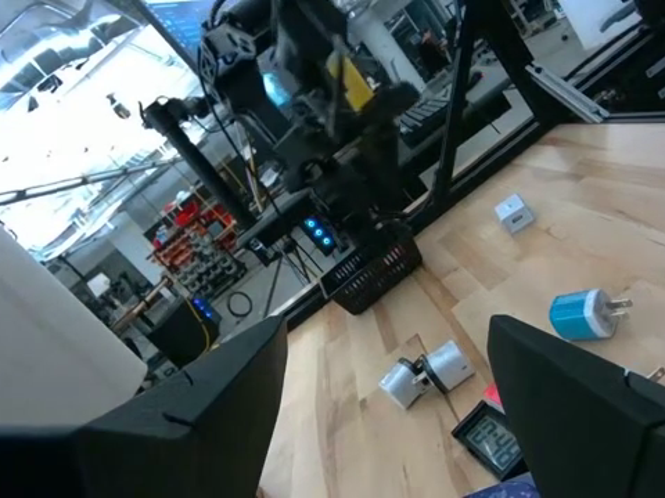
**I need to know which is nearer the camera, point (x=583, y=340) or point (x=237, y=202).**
point (x=583, y=340)

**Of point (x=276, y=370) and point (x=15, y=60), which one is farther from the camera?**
point (x=15, y=60)

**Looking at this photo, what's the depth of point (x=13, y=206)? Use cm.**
377.1

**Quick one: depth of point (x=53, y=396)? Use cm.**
32.2

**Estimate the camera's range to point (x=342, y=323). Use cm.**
65.7

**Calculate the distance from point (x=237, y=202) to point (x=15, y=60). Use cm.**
334.6

